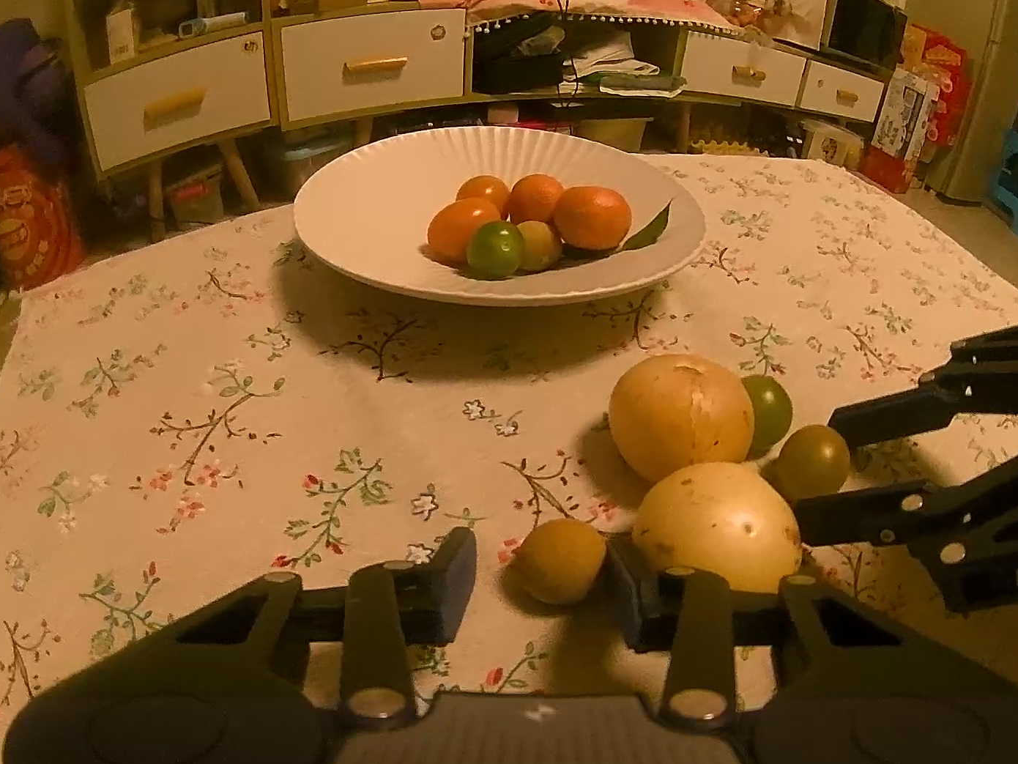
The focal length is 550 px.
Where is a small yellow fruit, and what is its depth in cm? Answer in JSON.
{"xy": [562, 559], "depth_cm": 14.5}
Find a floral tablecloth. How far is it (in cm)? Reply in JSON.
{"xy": [190, 431], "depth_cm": 18.4}
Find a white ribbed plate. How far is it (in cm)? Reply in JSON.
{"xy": [381, 212], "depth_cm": 27.7}
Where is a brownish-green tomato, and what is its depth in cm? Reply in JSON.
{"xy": [814, 461], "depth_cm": 18.1}
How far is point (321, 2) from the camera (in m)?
0.712
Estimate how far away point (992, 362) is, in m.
0.149
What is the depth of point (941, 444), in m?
0.212
